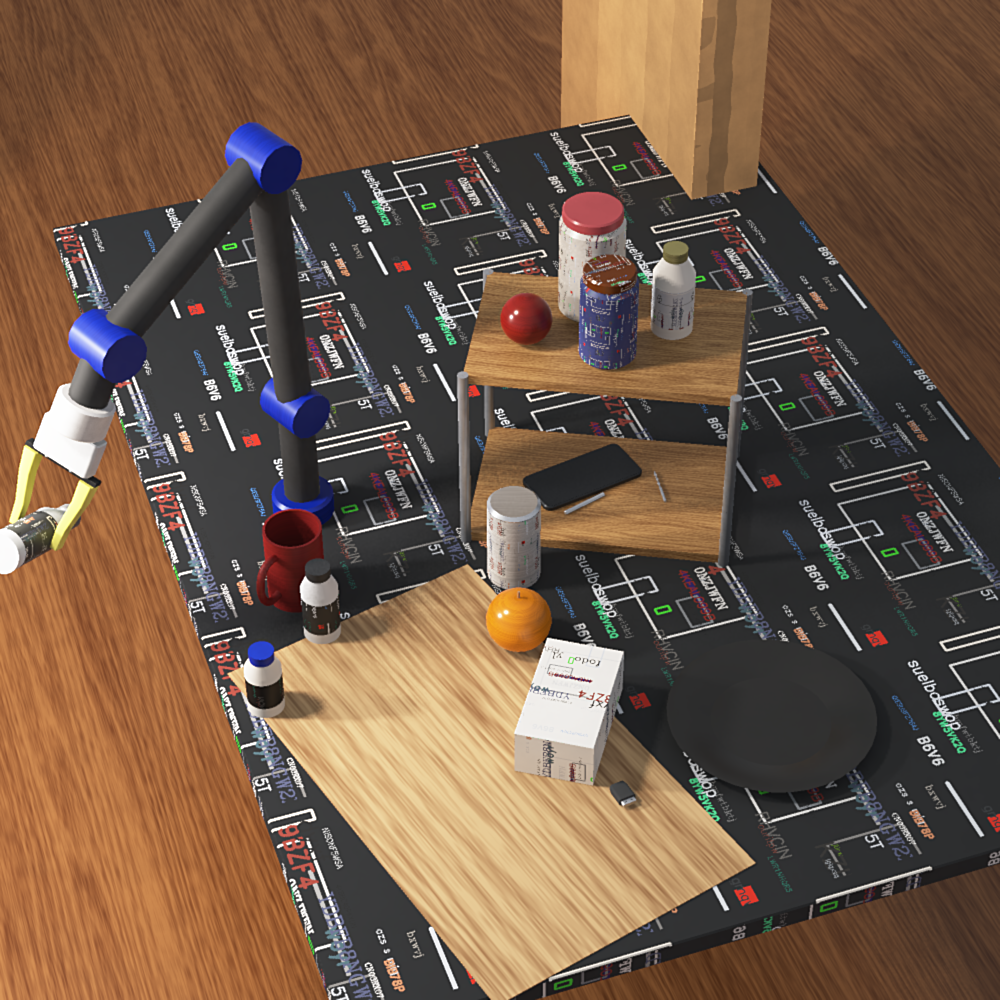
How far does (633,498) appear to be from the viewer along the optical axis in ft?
9.938

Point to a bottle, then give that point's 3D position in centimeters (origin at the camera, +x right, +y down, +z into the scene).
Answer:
[673, 293], at (20.8, -24.8, 281.7)

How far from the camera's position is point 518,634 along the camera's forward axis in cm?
279.3

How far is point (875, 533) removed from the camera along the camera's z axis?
2.996 metres

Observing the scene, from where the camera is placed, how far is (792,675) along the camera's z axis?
2.799m

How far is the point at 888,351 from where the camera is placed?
3.278m

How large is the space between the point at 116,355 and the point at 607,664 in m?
0.667

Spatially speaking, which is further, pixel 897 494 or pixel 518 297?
pixel 897 494

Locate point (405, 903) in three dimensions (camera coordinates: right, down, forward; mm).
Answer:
(-103, 439, 2553)

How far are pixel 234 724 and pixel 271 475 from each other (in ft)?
1.462

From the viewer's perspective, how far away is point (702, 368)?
2.821 metres

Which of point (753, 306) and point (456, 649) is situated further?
point (753, 306)

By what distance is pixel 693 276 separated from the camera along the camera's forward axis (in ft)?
9.248

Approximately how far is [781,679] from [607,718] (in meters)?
0.234

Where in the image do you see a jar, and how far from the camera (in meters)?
[608,312], 2.755 meters

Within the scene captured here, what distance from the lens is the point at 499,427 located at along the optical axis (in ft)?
10.295

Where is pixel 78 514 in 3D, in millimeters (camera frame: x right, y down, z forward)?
(-481, 17, 2681)

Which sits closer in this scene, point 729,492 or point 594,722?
point 594,722

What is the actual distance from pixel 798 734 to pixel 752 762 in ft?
0.235
